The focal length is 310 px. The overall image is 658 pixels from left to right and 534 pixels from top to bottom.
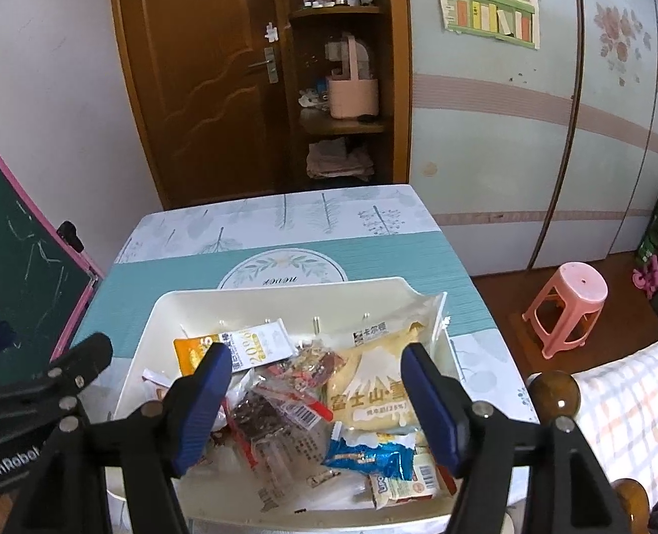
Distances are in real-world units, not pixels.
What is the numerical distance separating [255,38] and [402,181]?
40.38 inches

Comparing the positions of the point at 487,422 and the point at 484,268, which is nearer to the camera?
the point at 487,422

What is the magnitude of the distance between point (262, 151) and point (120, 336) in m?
1.390

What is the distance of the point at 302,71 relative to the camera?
1.281m

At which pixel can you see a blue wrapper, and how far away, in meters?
(365,458), 0.218 meters

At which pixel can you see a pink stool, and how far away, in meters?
(566, 302), 0.894 meters

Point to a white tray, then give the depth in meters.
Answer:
(154,322), 0.312 meters

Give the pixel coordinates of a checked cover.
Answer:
(642,398)

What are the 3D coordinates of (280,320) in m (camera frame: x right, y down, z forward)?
(-0.054, 0.060, 0.337)

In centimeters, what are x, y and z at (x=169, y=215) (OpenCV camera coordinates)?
(-38.9, -12.7, 67.0)

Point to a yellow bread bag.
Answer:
[375, 388]

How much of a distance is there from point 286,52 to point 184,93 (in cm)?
57.1

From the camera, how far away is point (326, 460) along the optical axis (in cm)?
22.4

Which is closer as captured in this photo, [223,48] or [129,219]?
[223,48]

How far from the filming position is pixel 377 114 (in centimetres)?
102.9

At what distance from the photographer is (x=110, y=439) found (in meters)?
0.061

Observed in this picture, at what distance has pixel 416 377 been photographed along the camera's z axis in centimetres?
10.2

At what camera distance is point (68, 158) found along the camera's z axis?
0.858m

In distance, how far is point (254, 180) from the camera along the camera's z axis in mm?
1684

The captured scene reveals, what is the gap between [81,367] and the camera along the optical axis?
96 millimetres

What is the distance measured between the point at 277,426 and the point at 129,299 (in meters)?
0.382

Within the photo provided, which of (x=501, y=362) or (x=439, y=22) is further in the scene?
(x=439, y=22)
